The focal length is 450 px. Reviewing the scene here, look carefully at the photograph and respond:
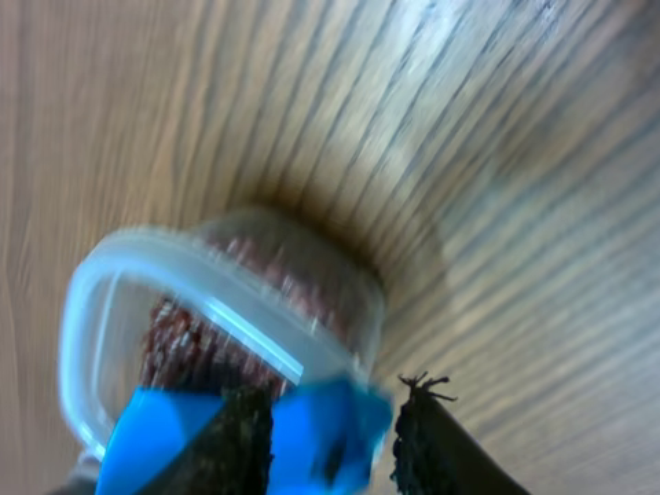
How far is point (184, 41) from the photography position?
6.66 inches

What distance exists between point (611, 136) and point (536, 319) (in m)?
0.073

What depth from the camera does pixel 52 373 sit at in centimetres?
37.5

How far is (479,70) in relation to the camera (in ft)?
0.437

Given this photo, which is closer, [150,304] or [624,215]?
[624,215]

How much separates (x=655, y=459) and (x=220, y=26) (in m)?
0.241

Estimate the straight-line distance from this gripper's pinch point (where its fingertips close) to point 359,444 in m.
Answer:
0.011

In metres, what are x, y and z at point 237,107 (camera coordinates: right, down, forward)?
(-0.036, -0.054, 0.174)

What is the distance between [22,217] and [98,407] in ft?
0.459

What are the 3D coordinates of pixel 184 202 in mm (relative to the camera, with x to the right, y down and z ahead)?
(-68, -21, 212)

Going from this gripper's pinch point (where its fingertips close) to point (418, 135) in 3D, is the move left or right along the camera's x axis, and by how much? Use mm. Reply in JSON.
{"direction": "right", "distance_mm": 28}

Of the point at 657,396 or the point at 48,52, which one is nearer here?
the point at 657,396

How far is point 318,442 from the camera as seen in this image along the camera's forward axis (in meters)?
0.106

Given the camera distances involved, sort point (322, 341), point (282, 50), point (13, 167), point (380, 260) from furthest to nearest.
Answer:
point (13, 167) → point (380, 260) → point (282, 50) → point (322, 341)

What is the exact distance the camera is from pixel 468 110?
0.140 meters

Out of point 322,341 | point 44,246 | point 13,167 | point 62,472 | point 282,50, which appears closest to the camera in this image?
point 322,341

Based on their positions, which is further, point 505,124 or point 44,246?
point 44,246

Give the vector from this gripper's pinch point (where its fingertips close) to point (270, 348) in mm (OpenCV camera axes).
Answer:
(-19, -7, 26)

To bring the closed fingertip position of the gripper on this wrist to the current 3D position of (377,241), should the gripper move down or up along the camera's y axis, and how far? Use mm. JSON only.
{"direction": "up", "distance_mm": 37}

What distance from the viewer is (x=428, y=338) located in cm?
19.5

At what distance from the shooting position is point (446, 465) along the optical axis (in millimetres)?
64

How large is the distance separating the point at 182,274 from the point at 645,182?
138 mm

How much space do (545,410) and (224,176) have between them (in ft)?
0.561

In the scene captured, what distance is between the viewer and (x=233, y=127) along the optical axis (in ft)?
0.589

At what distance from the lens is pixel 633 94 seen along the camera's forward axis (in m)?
0.120

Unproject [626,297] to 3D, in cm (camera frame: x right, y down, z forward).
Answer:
(10.2, 1.7, 15.0)

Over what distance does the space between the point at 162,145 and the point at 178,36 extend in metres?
0.049
